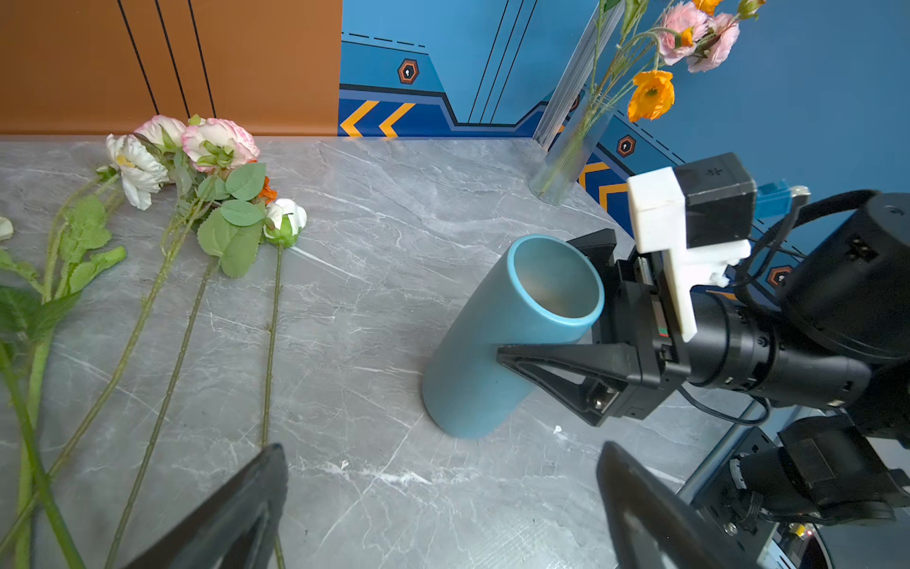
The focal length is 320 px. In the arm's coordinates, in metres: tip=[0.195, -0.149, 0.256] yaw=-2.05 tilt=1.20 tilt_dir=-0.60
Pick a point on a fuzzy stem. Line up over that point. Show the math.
Fuzzy stem: pixel (131, 500)
Going straight down, the gripper lands at: (354, 537)
Offset right in the image: about -0.173 m
Offset up in the image: about 0.020 m
Image right, in the arm's axes = (cos(yaw), sin(yaw)) = (cos(-2.05), sin(-2.05)) = (-0.461, -0.887)
Image up, in the arm's axes = (-sin(yaw), cos(yaw)) = (0.887, -0.461)
Move = offset right * image right + offset up * image up = -0.173 * (-0.461, -0.887) + 0.020 * (0.887, -0.461) = (0.097, 0.144) m
Target = tip + move = (0.195, -0.149) + (0.097, 0.144) = (0.292, -0.005) m
Length of the move = sqrt(0.097^2 + 0.144^2) = 0.174 m
Lined up to begin with (within 0.02 m)? 0.174 >= 0.02, so no
